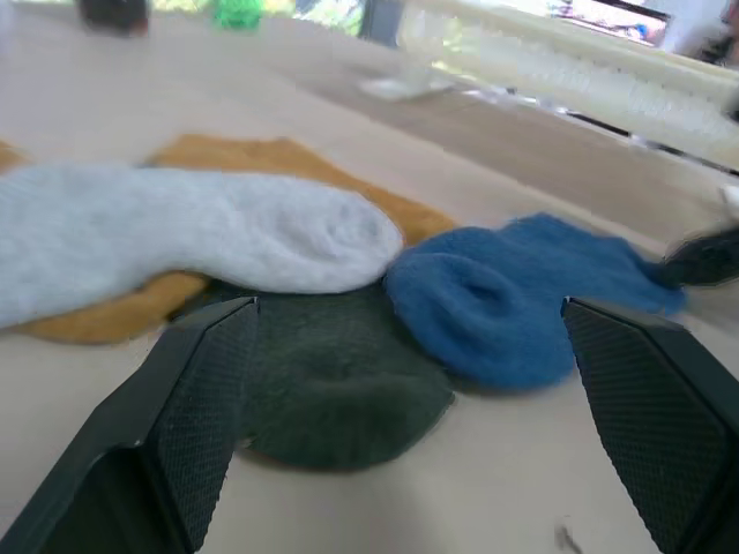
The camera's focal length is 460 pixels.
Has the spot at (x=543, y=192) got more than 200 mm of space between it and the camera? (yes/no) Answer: Yes
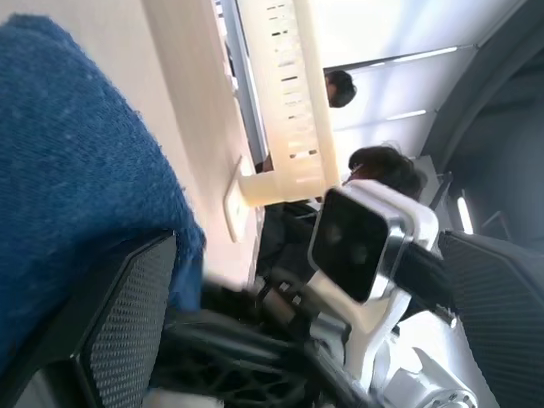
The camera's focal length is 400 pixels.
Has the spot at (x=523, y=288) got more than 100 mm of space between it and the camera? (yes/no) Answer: No
